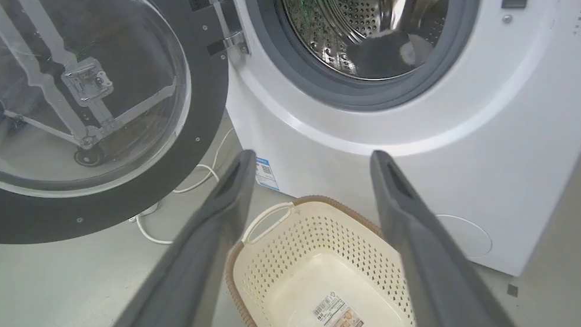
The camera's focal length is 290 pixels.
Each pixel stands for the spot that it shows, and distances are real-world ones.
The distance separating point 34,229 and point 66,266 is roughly 52.3 centimeters.
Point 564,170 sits 32.3 centimeters from the camera.
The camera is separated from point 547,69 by 26.9 centimeters.
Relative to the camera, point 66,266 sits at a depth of 80.2 centimeters.
